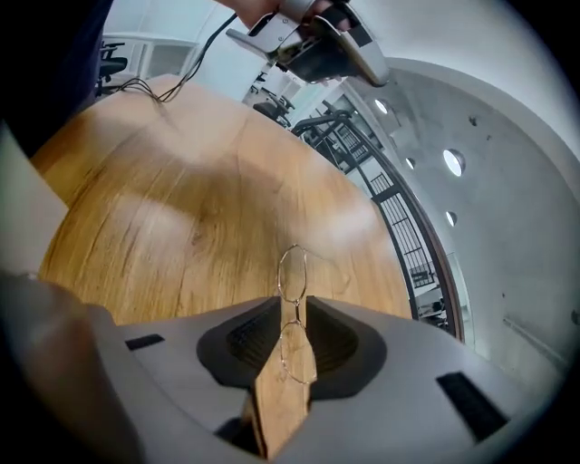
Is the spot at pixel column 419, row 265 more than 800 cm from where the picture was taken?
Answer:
no
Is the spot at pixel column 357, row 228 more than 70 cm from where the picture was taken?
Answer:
no
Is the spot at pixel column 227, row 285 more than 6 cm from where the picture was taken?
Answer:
yes
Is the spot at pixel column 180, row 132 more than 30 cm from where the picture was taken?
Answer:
no
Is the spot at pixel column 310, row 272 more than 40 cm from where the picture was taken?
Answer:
no
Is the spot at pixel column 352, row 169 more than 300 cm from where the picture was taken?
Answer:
yes
